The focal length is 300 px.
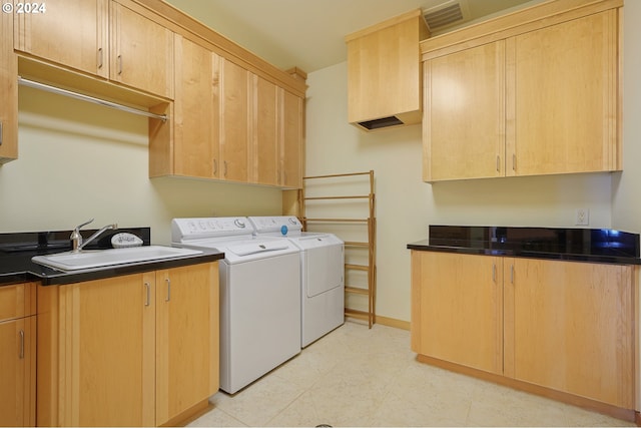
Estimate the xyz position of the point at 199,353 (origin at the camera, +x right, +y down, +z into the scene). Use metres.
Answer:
(-0.64, 0.74, 1.58)

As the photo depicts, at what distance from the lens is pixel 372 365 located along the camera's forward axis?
214 centimetres

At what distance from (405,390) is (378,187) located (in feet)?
5.68

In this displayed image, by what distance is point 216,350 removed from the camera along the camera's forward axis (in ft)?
5.49

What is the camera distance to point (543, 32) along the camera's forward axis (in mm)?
1896

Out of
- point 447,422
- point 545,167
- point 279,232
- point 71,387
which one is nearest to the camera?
point 71,387

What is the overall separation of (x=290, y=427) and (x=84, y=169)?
1.92m

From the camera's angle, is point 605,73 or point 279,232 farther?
point 279,232

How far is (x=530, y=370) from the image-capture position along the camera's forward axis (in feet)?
5.77

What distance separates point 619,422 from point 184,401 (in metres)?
2.25

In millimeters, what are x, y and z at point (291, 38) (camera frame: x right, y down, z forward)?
(-257, -1580, 2676)

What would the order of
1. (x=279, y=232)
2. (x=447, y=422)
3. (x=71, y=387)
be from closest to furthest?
1. (x=71, y=387)
2. (x=447, y=422)
3. (x=279, y=232)

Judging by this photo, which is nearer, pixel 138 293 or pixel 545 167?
pixel 138 293

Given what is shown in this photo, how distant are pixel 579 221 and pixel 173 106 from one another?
2.88 m

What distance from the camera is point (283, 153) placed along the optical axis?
2926mm

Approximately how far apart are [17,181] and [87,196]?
317 millimetres

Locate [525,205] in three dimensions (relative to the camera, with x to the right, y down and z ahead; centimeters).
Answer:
(153, -6, 222)

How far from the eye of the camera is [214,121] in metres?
2.26

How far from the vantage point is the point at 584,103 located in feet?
5.91

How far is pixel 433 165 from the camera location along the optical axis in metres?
2.30

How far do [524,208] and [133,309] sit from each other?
2570 millimetres

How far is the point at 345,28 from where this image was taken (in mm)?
2531

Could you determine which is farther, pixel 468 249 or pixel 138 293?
pixel 468 249
